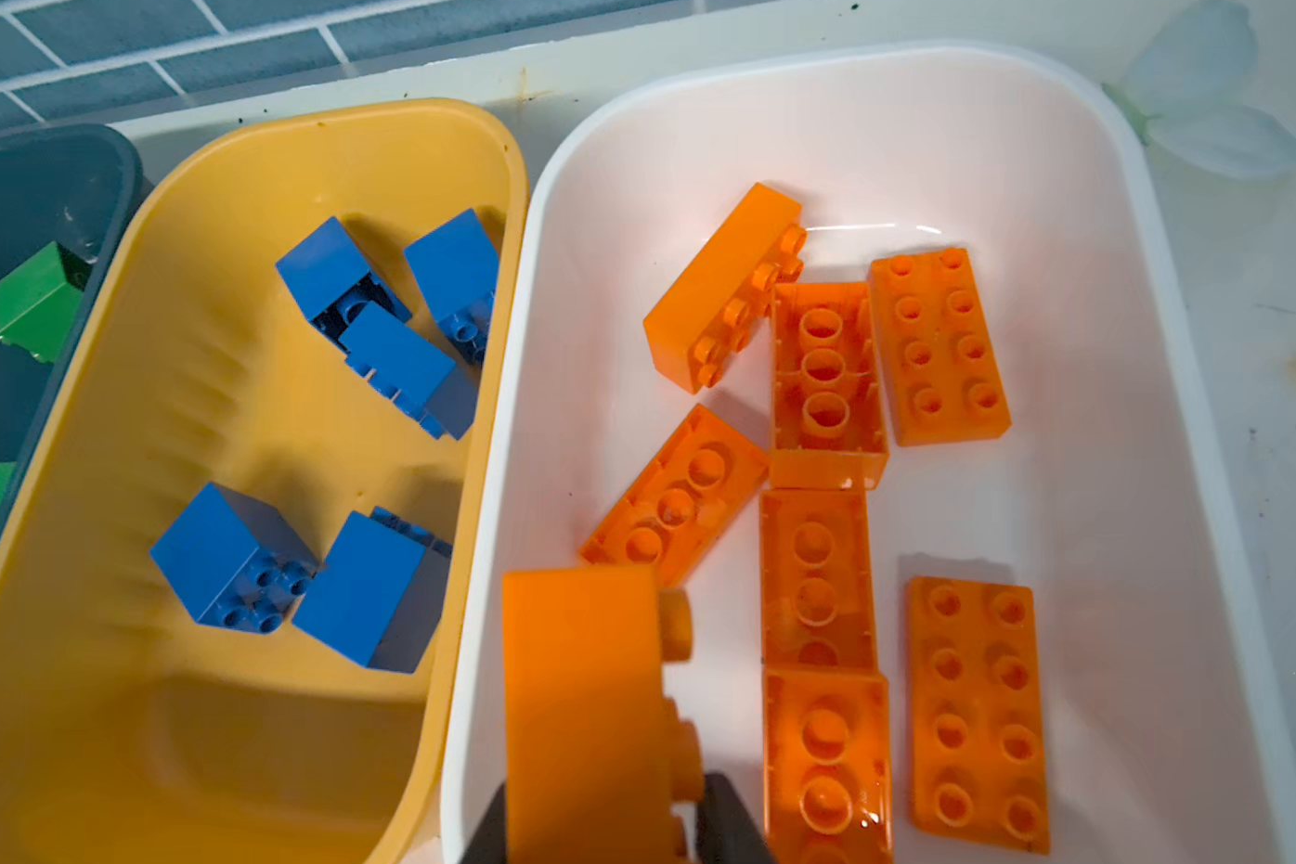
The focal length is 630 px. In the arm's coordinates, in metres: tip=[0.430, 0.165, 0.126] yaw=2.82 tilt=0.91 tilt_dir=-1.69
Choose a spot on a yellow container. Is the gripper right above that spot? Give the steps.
Yellow container: at (184, 781)
Spot straight below the gripper: (597, 806)
Gap right in the image ~ -0.180 m
Gap up in the image ~ -0.003 m
Image right, in the arm's axes = (cos(yaw), sin(yaw)) = (cos(2.82), sin(2.82)) = (-0.949, 0.316)
Image up, in the arm's axes = (-sin(yaw), cos(yaw)) = (-0.316, -0.949)
Move = gap right * image right + gap up * image up = -0.180 * (-0.949, 0.316) + (-0.003) * (-0.316, -0.949) = (0.172, -0.054) m
Target = tip + move = (0.430, 0.165) + (0.172, -0.054) = (0.602, 0.111) m
Length of the move = sqrt(0.172**2 + (-0.054)**2) = 0.180 m
Lined up (within 0.02 m)? 0.180 >= 0.02, so no
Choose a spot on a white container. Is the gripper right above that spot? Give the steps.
White container: at (926, 148)
Spot straight below the gripper: (597, 806)
Gap right in the image ~ 0.095 m
Gap up in the image ~ 0.175 m
Image right, in the arm's axes = (cos(yaw), sin(yaw)) = (cos(2.82), sin(2.82)) = (-0.949, 0.316)
Image up, in the arm's axes = (-sin(yaw), cos(yaw)) = (-0.316, -0.949)
Move = gap right * image right + gap up * image up = 0.095 * (-0.949, 0.316) + 0.175 * (-0.316, -0.949) = (-0.145, -0.136) m
Target = tip + move = (0.430, 0.165) + (-0.145, -0.136) = (0.285, 0.029) m
Length of the move = sqrt((-0.145)**2 + (-0.136)**2) = 0.199 m
Lined up (within 0.02 m)? 0.199 >= 0.02, so no
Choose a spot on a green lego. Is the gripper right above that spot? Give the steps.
Green lego: at (35, 298)
Spot straight below the gripper: (597, 806)
Gap right in the image ~ -0.287 m
Gap up in the image ~ 0.187 m
Image right, in the arm's axes = (cos(yaw), sin(yaw)) = (cos(2.82), sin(2.82)) = (-0.949, 0.316)
Image up, in the arm's axes = (-sin(yaw), cos(yaw)) = (-0.316, -0.949)
Move = gap right * image right + gap up * image up = -0.287 * (-0.949, 0.316) + 0.187 * (-0.316, -0.949) = (0.213, -0.268) m
Target = tip + move = (0.430, 0.165) + (0.213, -0.268) = (0.643, -0.103) m
Length of the move = sqrt(0.213**2 + (-0.268)**2) = 0.342 m
Lined up (within 0.02 m)? 0.342 >= 0.02, so no
